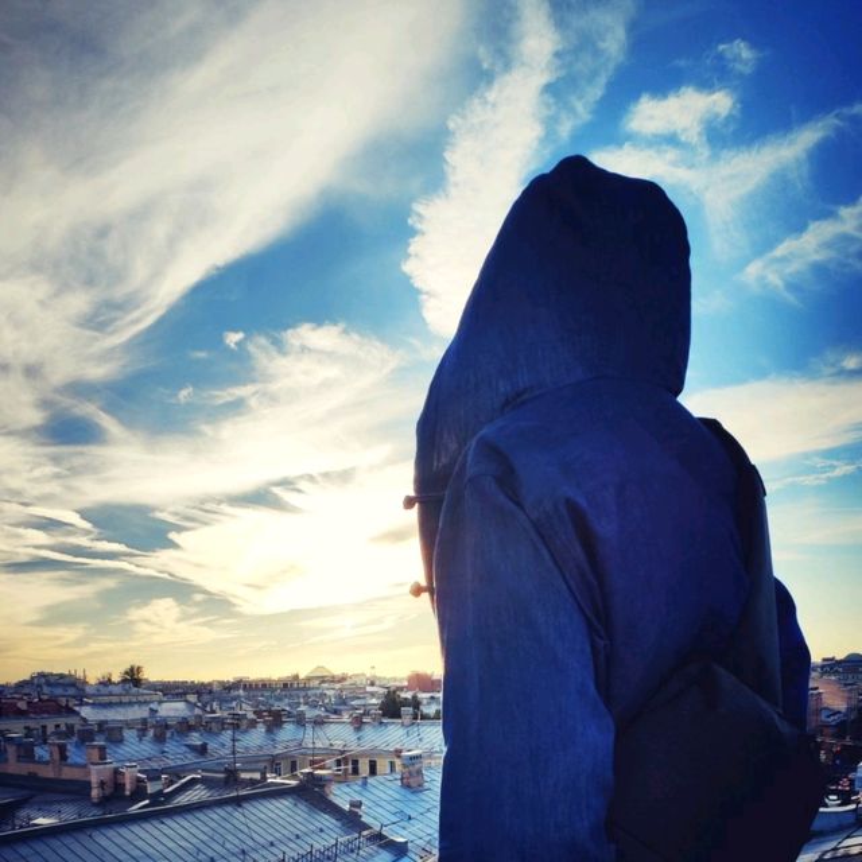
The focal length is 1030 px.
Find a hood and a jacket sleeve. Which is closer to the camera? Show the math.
Hood: pixel (563, 307), depth ≈ 123.3 cm
Jacket sleeve: pixel (792, 659), depth ≈ 139.5 cm
Compare the depths: 123.3 < 139.5
Closer: hood
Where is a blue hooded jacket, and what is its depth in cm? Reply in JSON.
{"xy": [571, 512], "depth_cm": 106.5}
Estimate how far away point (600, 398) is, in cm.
118.7
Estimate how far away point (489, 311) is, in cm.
123.6
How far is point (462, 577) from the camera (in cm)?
108.2
